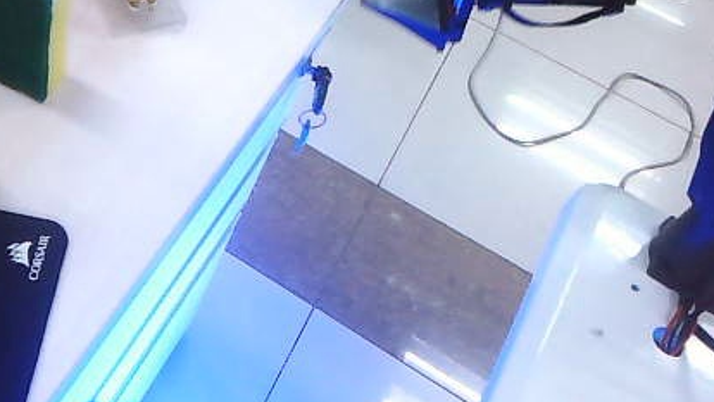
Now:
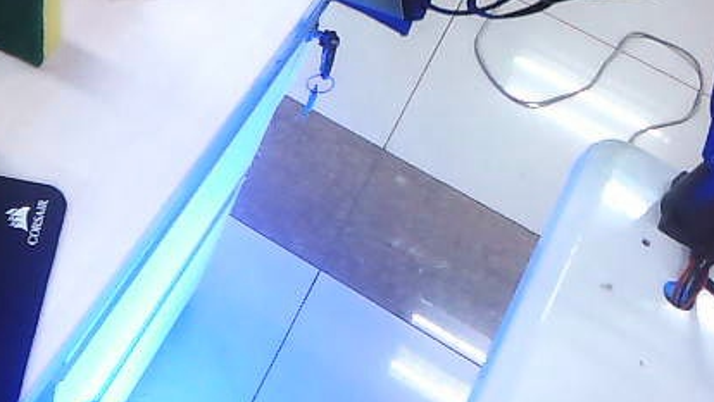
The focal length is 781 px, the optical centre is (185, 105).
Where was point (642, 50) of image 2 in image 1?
[633, 91]
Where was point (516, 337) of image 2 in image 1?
[512, 379]
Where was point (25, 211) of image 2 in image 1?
[26, 246]
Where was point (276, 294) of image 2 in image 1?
[270, 330]
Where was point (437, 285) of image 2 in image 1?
[431, 324]
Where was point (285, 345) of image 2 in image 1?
[278, 383]
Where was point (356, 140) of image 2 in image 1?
[351, 176]
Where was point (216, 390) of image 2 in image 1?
out of view
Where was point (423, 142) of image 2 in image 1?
[417, 179]
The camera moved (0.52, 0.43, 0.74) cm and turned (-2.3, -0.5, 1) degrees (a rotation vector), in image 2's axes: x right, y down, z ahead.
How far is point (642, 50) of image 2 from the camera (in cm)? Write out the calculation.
Match in image 1: (633, 91)
Lens distortion: small
Corrected for the turn = (633, 91) rotated by (2.3, 0.5, -1) degrees = (642, 52)
Disparity in y = 52 − 50 = 2 px, too small to triangulate
Depth ≈ 172.3 cm
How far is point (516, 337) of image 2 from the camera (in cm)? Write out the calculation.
Match in image 1: (512, 379)
Lens distortion: small
Corrected for the turn = (512, 379) rotated by (2.3, 0.5, -1) degrees = (520, 339)
Disparity in x = 520 − 516 = 4 px, too small to triangulate
Depth ≈ 46.9 cm
